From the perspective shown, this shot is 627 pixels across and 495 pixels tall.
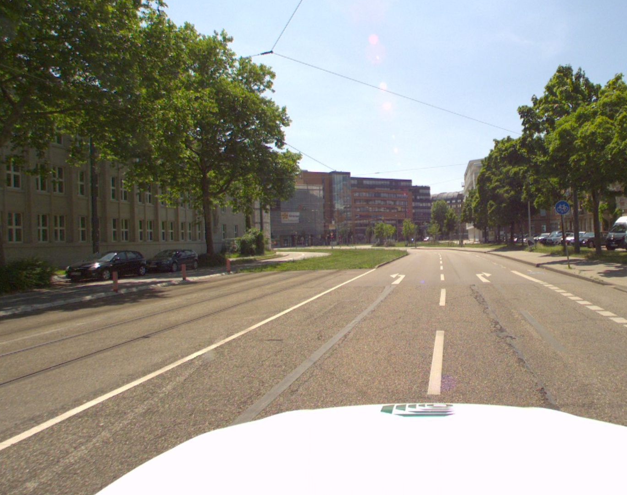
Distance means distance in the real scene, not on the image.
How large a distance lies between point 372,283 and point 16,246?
27169 millimetres

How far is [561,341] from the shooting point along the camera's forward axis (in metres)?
5.65

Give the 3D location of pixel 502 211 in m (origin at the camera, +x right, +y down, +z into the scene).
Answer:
(19.64, -3.67, 42.77)

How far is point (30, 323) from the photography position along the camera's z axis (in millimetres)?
10556

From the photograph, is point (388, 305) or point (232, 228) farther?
point (232, 228)

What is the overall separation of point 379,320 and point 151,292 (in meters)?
10.3

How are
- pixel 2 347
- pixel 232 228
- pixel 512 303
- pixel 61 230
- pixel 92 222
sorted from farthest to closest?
pixel 232 228
pixel 92 222
pixel 61 230
pixel 512 303
pixel 2 347

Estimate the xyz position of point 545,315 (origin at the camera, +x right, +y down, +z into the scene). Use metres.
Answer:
(4.41, 1.29, 7.69)

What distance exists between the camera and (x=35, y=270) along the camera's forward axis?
71.9 ft

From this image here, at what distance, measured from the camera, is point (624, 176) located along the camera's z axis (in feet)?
56.0

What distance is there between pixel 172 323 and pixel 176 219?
1667 inches

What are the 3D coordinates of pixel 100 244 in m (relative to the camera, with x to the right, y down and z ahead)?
(-16.10, -0.27, 39.81)

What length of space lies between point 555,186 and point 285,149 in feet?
75.7

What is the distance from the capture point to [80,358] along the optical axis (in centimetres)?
688

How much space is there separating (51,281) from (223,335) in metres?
17.8

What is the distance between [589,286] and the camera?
11430mm

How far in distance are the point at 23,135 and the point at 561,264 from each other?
2685cm

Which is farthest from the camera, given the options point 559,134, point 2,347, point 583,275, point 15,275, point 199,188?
point 199,188

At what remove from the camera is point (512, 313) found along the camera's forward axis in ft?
26.4

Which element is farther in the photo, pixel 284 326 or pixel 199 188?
pixel 199 188

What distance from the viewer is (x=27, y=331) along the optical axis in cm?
951

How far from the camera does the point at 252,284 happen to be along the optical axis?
1723cm

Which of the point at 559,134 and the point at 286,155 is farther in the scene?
the point at 286,155
